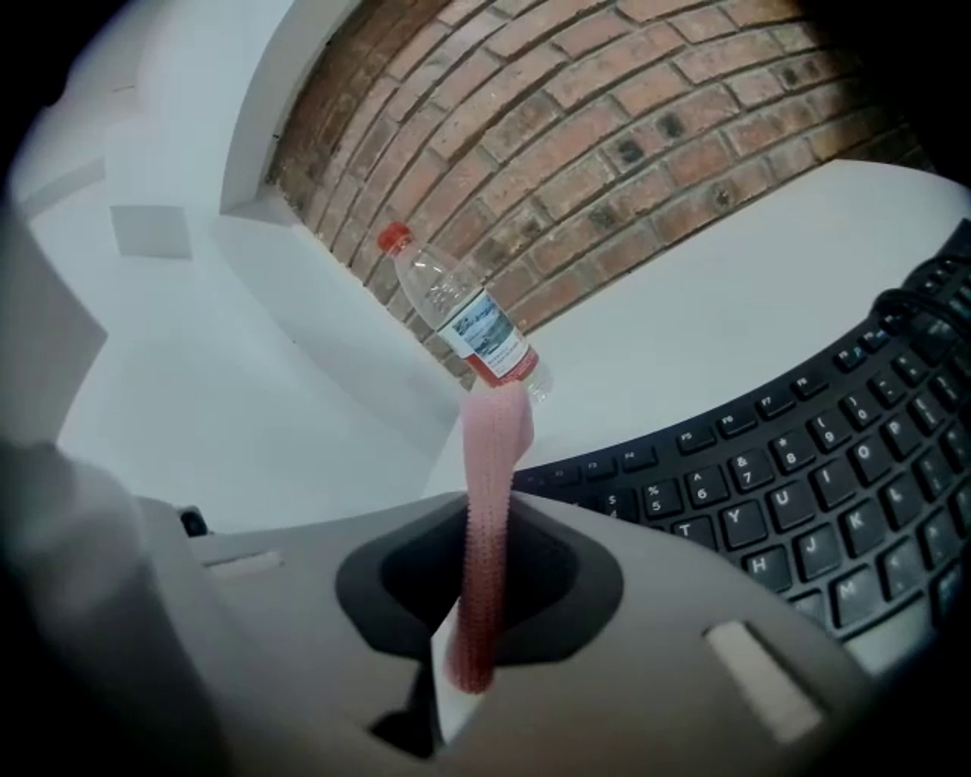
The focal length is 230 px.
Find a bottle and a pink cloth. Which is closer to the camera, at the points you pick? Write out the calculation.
Bottle: at (443, 287), depth: about 19.3 cm
Pink cloth: at (496, 419), depth: about 9.9 cm
Compare the depths: 9.9 < 19.3
Closer to the camera: pink cloth
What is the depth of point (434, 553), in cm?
6.5
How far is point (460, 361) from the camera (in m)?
0.51
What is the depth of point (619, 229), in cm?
26.9
